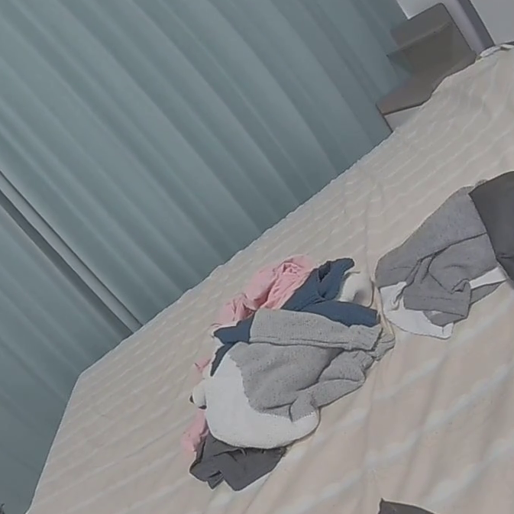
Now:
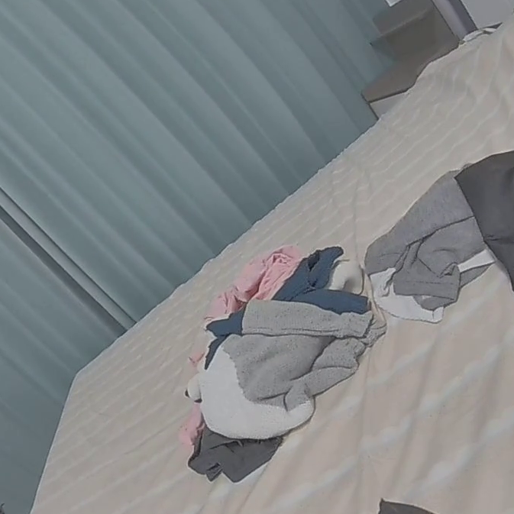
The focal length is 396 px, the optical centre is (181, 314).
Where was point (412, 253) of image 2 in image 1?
[424, 268]
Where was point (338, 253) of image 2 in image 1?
[349, 264]
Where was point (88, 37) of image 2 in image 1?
[106, 38]
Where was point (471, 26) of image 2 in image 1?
[489, 42]
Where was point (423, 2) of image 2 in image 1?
[441, 16]
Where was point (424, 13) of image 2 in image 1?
[441, 27]
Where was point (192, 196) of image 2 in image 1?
[204, 202]
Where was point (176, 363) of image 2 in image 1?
[181, 368]
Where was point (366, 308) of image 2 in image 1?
[375, 321]
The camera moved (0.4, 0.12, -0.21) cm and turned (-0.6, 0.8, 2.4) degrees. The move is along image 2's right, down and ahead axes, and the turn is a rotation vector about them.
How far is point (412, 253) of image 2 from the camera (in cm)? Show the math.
Same point in image 1: (424, 268)
Lens distortion: too large to triangulate
Depth: about 49.1 cm
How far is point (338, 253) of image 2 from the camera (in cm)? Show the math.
Same point in image 1: (349, 264)
Lens distortion: too large to triangulate
Depth: about 57.1 cm
